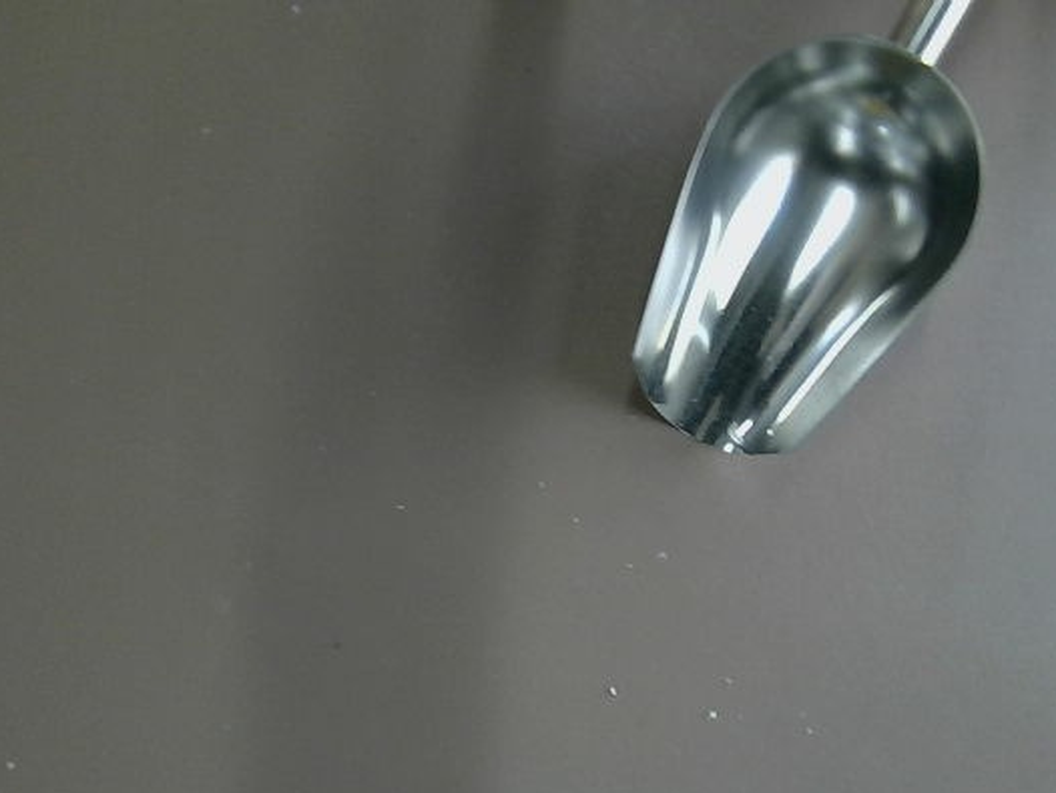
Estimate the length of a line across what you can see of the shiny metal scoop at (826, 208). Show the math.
Actual size ≈ 15.4 cm
Edges: (735, 451), (888, 43)
Size in the image = √((888 − 735)² + (451 − 43)²) = 436 px
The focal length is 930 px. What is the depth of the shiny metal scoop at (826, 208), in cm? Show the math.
Depth = focal length × actual size ÷ size in the image = 930 × 15.4 ÷ 436 = 32.8 cm
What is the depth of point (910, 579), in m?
0.36
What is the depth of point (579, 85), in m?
0.36
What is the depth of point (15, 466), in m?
0.35
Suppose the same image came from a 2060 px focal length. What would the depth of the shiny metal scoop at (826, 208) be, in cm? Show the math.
Depth = focal length × actual size ÷ size in the image = 2060 × 15.4 ÷ 436 = 72.8 cm
